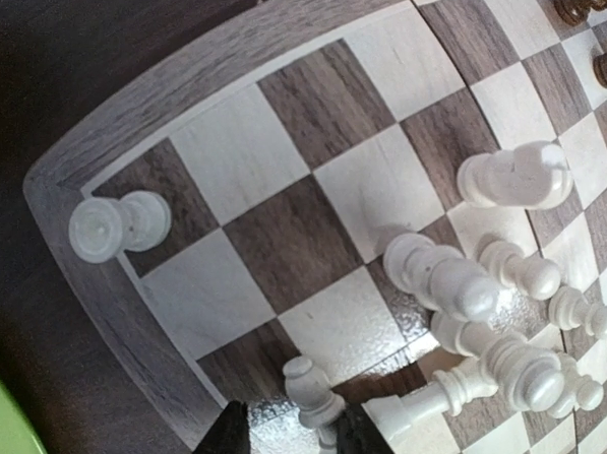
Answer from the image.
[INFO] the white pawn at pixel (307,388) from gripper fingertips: 1.0 centimetres.
